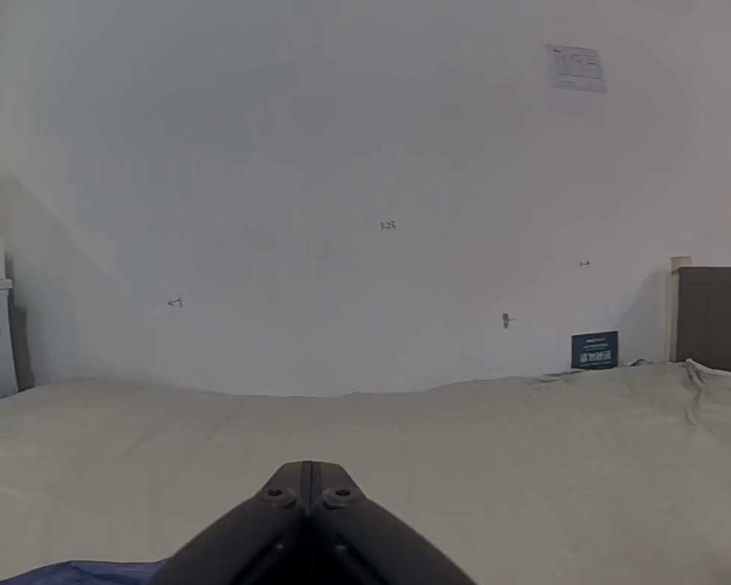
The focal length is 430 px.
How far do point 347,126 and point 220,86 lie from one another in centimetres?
42.2

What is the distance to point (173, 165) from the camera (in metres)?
1.169

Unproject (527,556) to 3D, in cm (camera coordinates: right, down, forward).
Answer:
(19.9, 31.0, 42.2)

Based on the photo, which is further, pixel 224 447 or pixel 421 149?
pixel 421 149

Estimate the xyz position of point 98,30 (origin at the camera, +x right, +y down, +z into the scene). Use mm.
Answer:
(-937, -957, 1126)

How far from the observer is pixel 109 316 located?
3.910 ft

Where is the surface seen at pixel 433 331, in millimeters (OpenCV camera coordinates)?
(196, 110, 1210)

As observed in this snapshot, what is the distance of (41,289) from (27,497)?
101.4 centimetres

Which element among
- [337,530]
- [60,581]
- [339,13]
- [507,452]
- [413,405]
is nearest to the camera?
[337,530]

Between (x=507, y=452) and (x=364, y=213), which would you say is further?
(x=364, y=213)

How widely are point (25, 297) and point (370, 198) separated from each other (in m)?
1.255

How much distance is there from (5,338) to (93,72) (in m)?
0.967

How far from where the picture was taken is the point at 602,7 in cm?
116.4

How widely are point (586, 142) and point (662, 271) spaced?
1.627 feet

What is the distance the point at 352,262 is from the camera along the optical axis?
1196 millimetres

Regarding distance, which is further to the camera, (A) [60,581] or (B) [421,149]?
(B) [421,149]

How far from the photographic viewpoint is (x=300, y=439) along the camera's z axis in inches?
32.01

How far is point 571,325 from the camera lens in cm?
122.0

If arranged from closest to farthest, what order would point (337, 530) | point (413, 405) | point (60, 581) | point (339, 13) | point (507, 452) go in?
point (337, 530)
point (60, 581)
point (507, 452)
point (413, 405)
point (339, 13)

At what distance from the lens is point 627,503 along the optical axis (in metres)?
0.490

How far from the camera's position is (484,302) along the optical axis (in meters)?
1.211

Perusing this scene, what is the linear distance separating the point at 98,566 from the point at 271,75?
127.1 centimetres

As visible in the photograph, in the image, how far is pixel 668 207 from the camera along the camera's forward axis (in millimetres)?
1207
